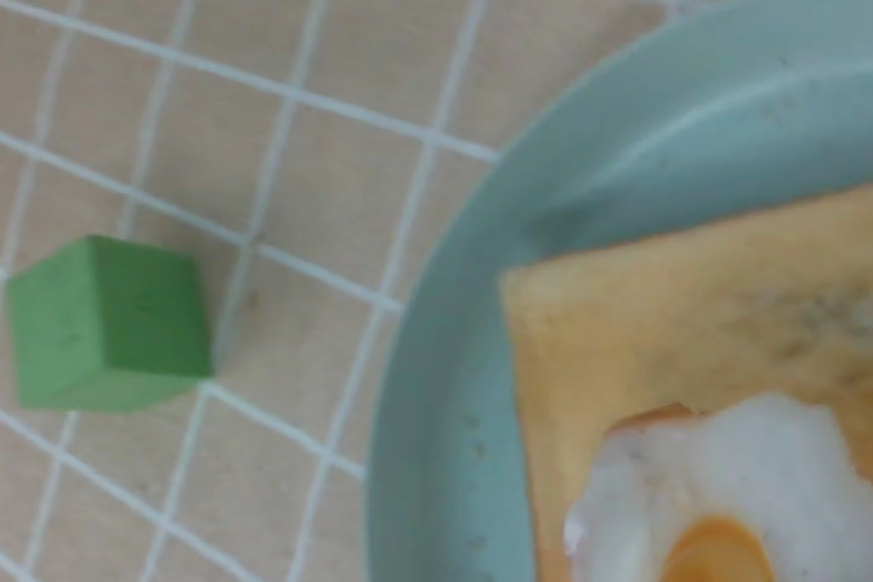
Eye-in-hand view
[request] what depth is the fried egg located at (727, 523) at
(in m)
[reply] 0.141 metres
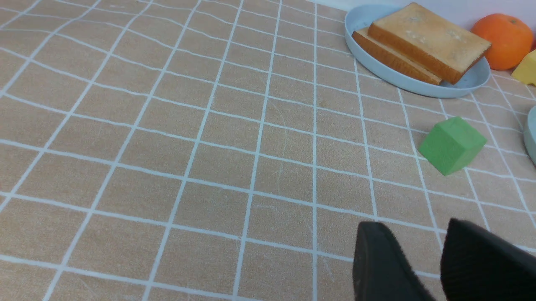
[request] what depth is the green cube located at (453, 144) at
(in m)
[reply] 0.322 metres
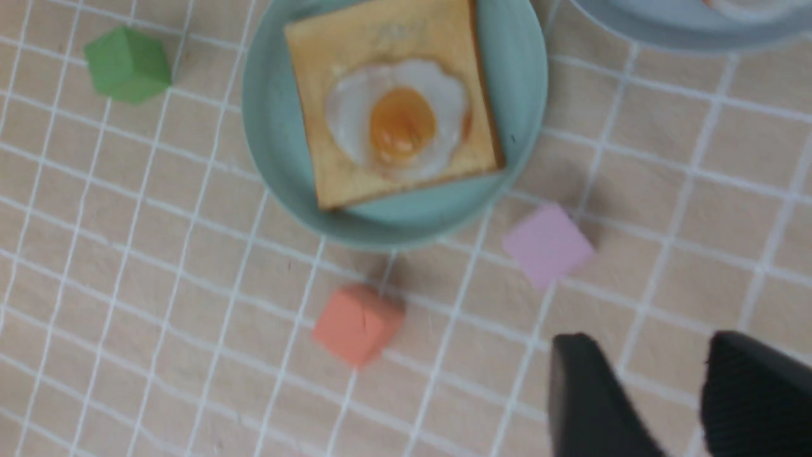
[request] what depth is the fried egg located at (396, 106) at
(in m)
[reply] 0.321 metres
